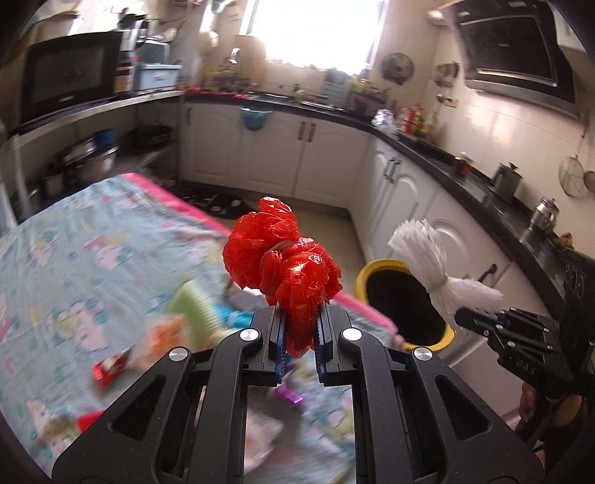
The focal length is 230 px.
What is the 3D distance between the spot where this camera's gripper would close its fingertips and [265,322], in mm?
41

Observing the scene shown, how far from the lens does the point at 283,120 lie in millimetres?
1286

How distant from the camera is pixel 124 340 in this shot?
0.208 metres

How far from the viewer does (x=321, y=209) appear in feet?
5.480

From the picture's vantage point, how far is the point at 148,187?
1.647 ft

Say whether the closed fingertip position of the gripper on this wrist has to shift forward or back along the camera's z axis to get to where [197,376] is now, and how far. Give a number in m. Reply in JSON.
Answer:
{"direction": "back", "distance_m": 0.070}

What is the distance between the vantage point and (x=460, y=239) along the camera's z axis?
0.533 m

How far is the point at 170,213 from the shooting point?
42.9 centimetres

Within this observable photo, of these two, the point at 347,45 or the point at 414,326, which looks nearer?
the point at 414,326

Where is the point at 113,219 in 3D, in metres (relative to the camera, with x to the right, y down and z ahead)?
(-0.390, -0.037, 0.370)

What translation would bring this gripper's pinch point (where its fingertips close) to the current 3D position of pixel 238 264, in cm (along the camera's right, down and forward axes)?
(-3.6, -1.8, 0.6)

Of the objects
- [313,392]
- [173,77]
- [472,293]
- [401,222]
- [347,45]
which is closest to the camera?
[472,293]

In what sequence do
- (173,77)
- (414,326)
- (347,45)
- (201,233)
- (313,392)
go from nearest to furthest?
(313,392) < (201,233) < (414,326) < (173,77) < (347,45)

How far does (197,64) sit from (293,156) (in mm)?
1112

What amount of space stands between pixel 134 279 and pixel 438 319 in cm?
64.4

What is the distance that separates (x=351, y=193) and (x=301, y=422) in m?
1.529

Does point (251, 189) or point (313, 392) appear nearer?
point (313, 392)

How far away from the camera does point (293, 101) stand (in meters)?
1.420

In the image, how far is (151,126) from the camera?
45.83 inches

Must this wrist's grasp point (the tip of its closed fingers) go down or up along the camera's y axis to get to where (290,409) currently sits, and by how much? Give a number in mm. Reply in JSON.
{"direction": "down", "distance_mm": 158}

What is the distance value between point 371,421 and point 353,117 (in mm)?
1662

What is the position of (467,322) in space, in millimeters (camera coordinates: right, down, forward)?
(157, 79, 157)

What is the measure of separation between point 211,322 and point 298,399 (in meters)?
0.117

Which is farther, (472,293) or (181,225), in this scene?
(181,225)

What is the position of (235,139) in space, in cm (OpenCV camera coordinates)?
(-39.7, -63.3, 135.2)

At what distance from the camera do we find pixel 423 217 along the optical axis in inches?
29.14

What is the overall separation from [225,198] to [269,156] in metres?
0.431
